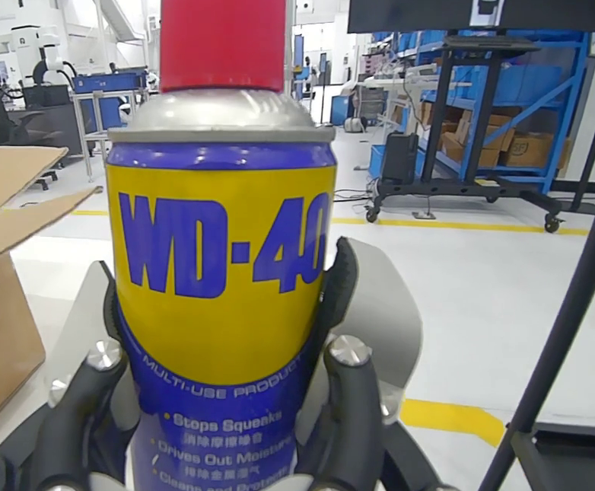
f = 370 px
Identify the one closer to the camera: the point at (552, 121) or the point at (441, 259).
(A) the point at (552, 121)
(B) the point at (441, 259)
Answer: (B) the point at (441, 259)
From where this photo was taken, how far away is the point at (49, 11)?
(A) 264 cm
(B) 819 cm
(C) 1441 cm
(D) 465 cm
Answer: (D) 465 cm
Which is more close to camera, the point at (370, 171) or the point at (50, 11)?
(A) the point at (370, 171)
(B) the point at (50, 11)
Answer: (A) the point at (370, 171)
How far from the camera would you say the point at (179, 137) is?
(A) 5 cm
(B) 8 cm
Answer: (B) 8 cm
Along the viewing direction, how far away is the point at (492, 362)?
(A) 296 cm
(B) 88 cm
(C) 131 cm
(D) 197 cm
Answer: (C) 131 cm
Find the real distance, not the image one, between the point at (49, 11) and the point at (370, 171).
(A) 1021 cm
(B) 513 cm
(C) 129 cm
(D) 257 cm
Answer: (B) 513 cm
